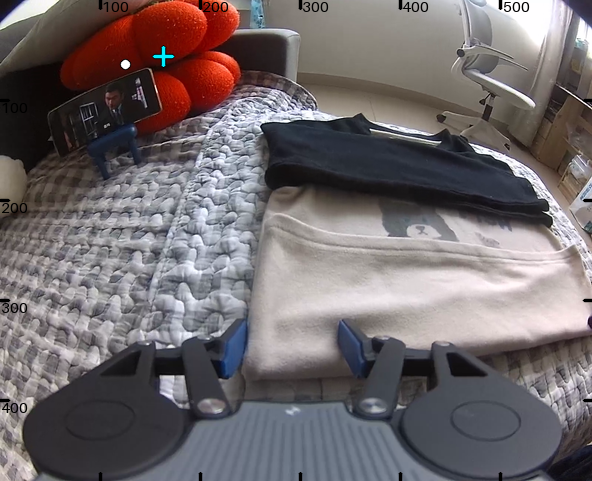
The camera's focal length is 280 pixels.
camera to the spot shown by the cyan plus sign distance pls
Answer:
12.4 inches
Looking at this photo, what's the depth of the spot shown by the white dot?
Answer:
11.4 inches
